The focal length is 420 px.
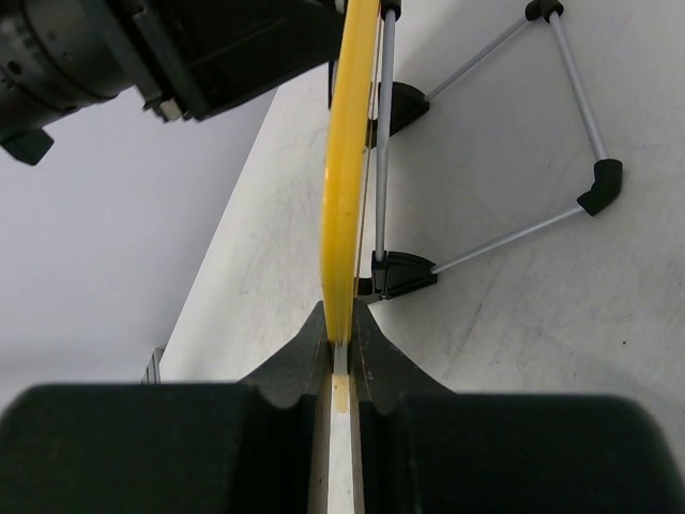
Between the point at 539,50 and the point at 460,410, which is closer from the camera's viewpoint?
the point at 460,410

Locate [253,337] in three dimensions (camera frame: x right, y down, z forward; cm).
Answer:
(-9.9, 8.2, 45.6)

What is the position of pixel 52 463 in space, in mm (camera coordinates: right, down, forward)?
(-21, 15, 31)

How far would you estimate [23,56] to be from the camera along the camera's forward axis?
188 millimetres

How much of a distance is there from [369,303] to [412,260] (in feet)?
0.177

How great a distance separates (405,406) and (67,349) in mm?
879

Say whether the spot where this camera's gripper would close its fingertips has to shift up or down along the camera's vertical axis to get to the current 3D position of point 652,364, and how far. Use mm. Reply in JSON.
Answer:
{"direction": "down", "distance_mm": 20}

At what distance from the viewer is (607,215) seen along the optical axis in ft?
0.608

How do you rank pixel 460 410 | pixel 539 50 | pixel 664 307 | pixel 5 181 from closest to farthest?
pixel 460 410 → pixel 664 307 → pixel 539 50 → pixel 5 181

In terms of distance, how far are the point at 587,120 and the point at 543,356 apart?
0.120m

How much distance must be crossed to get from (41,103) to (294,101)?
0.447 m

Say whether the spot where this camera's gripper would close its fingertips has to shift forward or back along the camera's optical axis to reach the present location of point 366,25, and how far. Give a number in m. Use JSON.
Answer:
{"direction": "back", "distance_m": 0.068}

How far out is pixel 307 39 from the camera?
0.633 feet

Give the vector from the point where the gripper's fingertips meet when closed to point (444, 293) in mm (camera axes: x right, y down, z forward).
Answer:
(62, 1, 100)

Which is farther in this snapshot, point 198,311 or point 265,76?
point 198,311

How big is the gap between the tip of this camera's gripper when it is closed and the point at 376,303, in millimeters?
153

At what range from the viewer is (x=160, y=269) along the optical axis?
0.770 meters

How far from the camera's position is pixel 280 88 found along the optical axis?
70.9 centimetres

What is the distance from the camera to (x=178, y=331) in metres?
0.742

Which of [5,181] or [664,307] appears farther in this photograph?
[5,181]

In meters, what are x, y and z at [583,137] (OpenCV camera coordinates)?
(0.120, -0.063, 0.207)

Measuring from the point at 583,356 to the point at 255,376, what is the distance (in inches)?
5.88

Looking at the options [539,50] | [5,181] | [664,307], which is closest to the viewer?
[664,307]

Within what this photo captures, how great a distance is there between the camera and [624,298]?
16.8 centimetres

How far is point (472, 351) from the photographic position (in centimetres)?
21.9

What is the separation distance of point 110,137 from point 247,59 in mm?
595

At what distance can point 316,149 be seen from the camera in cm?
48.7
